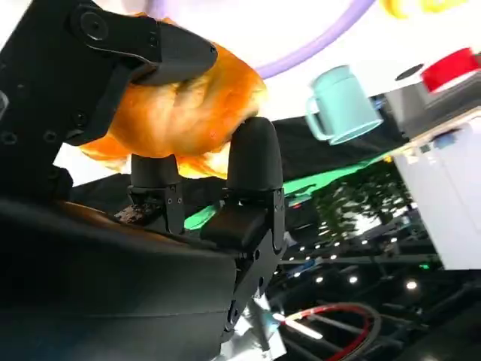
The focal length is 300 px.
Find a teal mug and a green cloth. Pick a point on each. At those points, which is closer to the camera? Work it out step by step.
Teal mug: pixel (349, 116), depth ≈ 40.4 cm
Green cloth: pixel (293, 184), depth ≈ 94.0 cm
Depths: 40.4 < 94.0
Closer: teal mug
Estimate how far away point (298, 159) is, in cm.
90.9
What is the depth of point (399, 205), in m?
4.032
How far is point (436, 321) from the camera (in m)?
3.553
